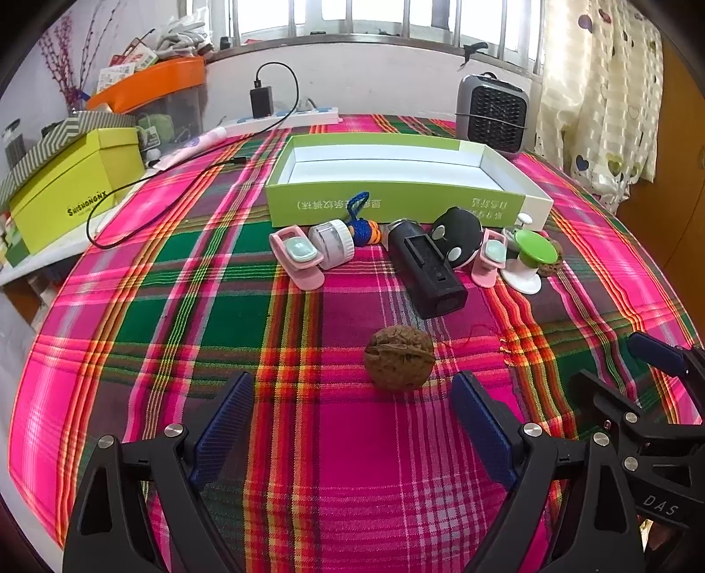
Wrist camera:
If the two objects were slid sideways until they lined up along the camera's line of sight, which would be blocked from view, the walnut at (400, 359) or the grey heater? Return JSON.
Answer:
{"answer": "the grey heater"}
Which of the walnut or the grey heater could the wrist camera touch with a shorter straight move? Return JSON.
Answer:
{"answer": "the walnut"}
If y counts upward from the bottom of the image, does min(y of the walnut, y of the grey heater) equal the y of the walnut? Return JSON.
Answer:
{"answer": "yes"}
